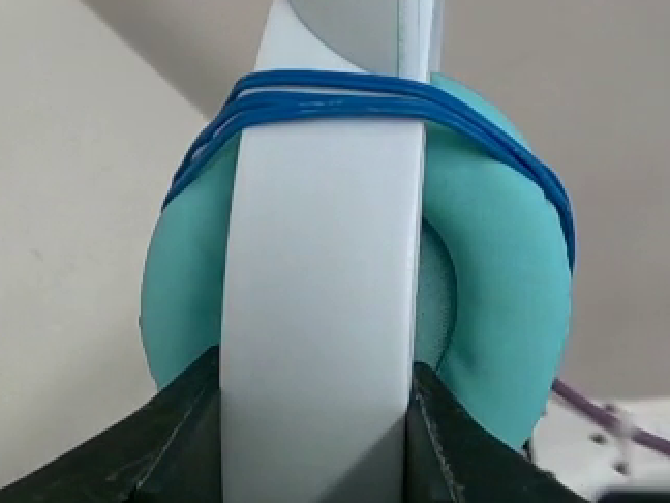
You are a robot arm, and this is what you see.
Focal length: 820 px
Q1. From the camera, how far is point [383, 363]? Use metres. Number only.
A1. 0.12

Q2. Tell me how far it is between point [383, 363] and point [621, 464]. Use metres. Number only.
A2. 0.36

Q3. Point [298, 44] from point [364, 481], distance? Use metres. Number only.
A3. 0.07

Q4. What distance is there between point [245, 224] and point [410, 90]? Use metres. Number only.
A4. 0.03

